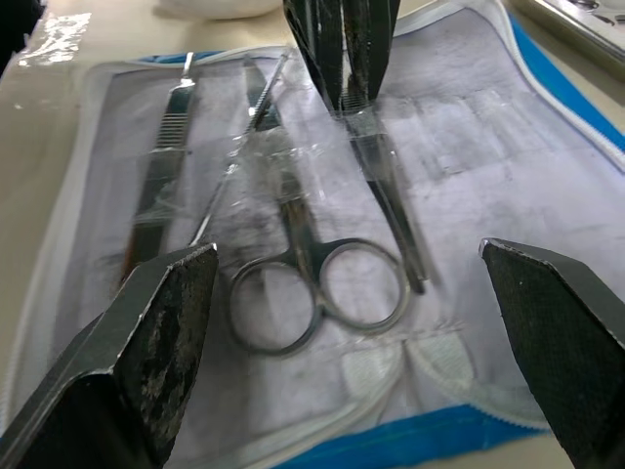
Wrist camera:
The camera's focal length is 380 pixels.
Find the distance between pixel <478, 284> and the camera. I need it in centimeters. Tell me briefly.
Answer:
About 9.6 cm from the camera.
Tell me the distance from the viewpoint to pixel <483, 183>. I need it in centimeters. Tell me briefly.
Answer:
11.3 cm, roughly.
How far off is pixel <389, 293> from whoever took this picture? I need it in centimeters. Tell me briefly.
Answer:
Around 9.5 cm.
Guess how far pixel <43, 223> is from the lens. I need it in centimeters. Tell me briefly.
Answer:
Approximately 10.7 cm.
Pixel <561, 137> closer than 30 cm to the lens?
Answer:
Yes
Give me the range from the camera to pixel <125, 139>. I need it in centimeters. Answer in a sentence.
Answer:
It's 12.9 cm away.
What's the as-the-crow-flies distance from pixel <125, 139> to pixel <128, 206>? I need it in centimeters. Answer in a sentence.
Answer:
It's about 3.1 cm.
